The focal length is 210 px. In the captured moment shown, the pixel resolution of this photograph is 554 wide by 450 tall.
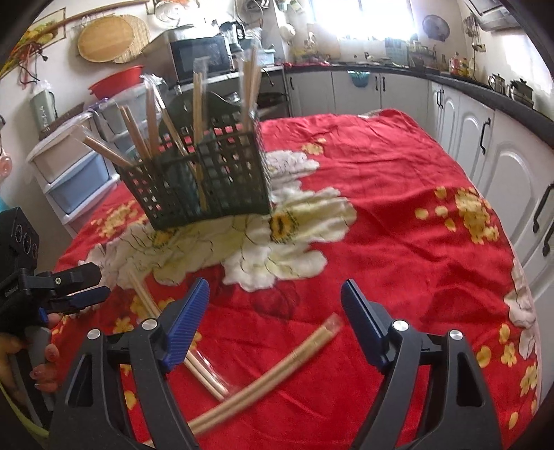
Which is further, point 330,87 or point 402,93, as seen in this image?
point 330,87

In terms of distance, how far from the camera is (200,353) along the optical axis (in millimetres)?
139

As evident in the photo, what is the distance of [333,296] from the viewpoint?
15.8 cm

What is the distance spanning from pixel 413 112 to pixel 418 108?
0.198 feet

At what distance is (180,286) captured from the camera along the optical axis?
191 millimetres

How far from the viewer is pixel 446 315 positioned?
0.115 m

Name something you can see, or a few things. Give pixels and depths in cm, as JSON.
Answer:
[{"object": "table", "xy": [398, 194], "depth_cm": 22.4}, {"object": "basket", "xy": [204, 180], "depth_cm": 22.0}]

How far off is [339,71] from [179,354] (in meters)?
1.899

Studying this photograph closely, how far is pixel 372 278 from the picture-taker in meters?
0.161

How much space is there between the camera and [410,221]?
0.196m

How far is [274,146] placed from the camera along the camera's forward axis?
0.394 meters

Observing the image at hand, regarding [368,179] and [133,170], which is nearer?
[133,170]

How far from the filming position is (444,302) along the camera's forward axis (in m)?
0.122

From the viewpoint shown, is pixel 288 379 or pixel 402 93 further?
pixel 402 93

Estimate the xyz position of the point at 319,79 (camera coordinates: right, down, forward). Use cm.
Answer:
(37.1, -125.3, 144.9)

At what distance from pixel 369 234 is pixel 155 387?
204 mm

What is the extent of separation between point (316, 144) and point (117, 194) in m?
0.461

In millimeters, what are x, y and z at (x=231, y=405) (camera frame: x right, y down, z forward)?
(-29, 119, 103)
